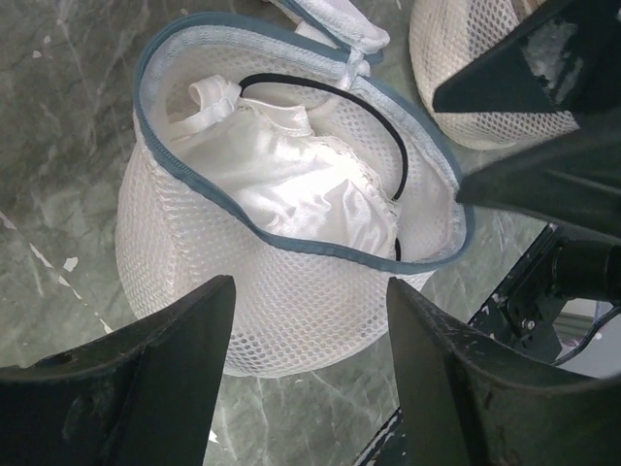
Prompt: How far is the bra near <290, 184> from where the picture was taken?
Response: 9.7 in from the camera.

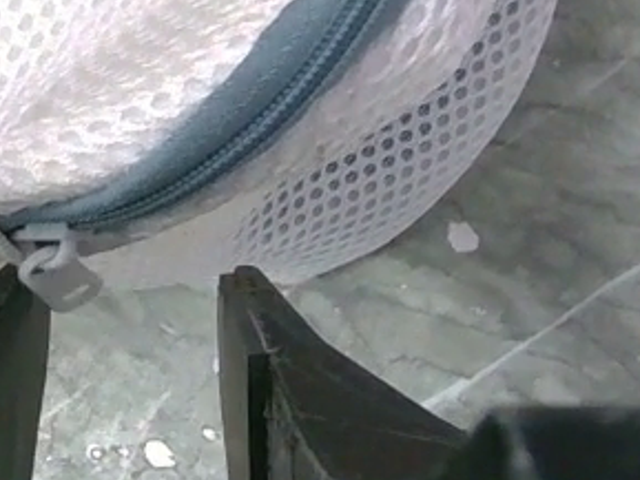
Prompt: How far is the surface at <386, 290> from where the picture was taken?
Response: 9.3 in from the camera.

